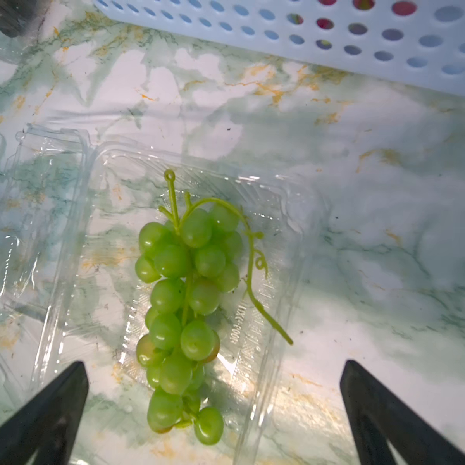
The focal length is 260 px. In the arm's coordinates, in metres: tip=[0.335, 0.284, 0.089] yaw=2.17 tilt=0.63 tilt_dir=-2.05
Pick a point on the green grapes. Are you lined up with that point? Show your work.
Green grapes: at (183, 305)
Where the gripper would land, going straight down: (247, 321)
Offset right in the image ≈ -0.031 m
Offset up in the image ≈ 0.013 m
Image right, in the arm's axes = (cos(yaw), sin(yaw)) = (cos(2.17), sin(2.17)) = (-0.564, 0.826)
Image up, in the arm's axes = (-sin(yaw), cos(yaw)) = (-0.826, -0.564)
Move = offset right × image right + offset up × image up = -0.031 × (-0.564, 0.826) + 0.013 × (-0.826, -0.564) = (0.007, -0.033) m
New position = tip + move = (0.335, 0.284) + (0.007, -0.033) = (0.342, 0.251) m
Distance to move = √(0.007² + (-0.033)²) = 0.034 m
Lined up (within 0.02 m)? 0.034 ≥ 0.02, so no
